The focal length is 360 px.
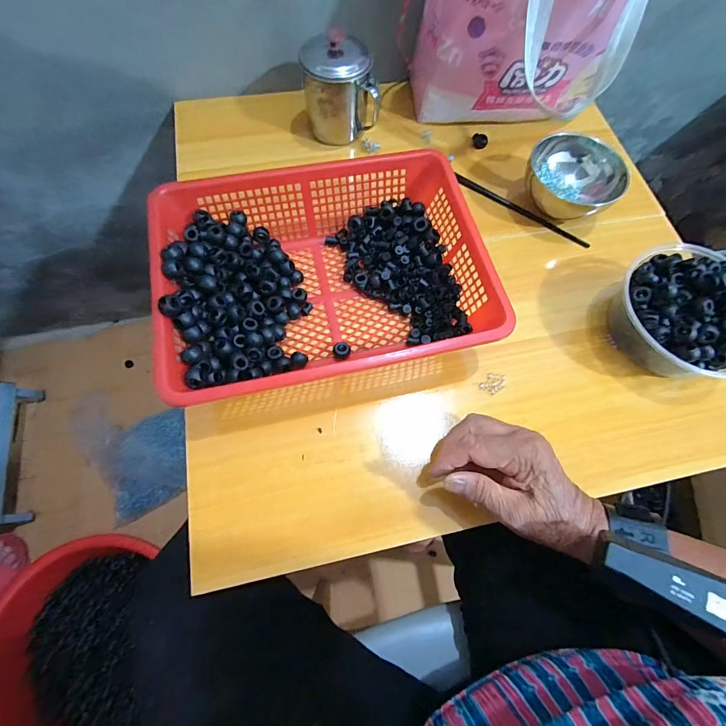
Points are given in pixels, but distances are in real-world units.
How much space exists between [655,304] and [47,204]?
2.918 feet

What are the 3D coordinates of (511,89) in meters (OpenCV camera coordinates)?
(0.180, -0.332, 0.440)

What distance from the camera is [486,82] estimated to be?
1.426ft

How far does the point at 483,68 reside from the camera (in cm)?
42.1

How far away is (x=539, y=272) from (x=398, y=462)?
0.283m

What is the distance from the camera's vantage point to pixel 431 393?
1.198 ft

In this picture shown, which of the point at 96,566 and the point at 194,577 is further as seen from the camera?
the point at 96,566

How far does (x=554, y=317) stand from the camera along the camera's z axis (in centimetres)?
39.9

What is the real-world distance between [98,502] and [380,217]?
84.7cm

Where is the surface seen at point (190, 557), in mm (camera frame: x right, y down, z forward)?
(-142, 161, 299)

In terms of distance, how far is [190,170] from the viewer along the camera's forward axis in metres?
0.462

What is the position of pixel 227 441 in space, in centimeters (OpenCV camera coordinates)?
(-12.6, 7.3, 33.5)

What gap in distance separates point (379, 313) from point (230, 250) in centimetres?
16.4

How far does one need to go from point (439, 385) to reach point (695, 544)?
0.224 metres

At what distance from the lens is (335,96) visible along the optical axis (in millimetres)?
424

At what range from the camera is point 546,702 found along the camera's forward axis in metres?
0.247

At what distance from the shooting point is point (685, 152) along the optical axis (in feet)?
2.637

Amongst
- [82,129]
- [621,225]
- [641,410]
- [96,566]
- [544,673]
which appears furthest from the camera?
[96,566]

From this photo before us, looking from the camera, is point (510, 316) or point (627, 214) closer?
point (510, 316)

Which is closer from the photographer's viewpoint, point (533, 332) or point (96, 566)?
point (533, 332)

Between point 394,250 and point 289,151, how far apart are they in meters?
0.230

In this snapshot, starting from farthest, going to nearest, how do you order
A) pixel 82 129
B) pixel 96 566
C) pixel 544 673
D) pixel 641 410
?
pixel 96 566 → pixel 82 129 → pixel 641 410 → pixel 544 673

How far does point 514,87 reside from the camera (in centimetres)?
43.6
